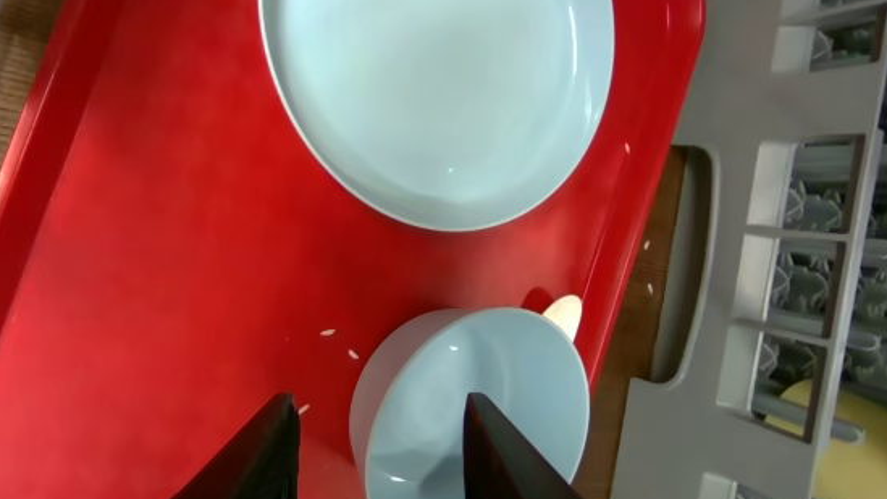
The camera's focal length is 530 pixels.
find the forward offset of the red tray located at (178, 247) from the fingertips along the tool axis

0.114 m

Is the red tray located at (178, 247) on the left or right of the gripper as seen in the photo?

left

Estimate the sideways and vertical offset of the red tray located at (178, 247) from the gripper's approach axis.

0.082 m to the left / 0.024 m down

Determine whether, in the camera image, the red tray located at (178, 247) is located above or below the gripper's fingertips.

above

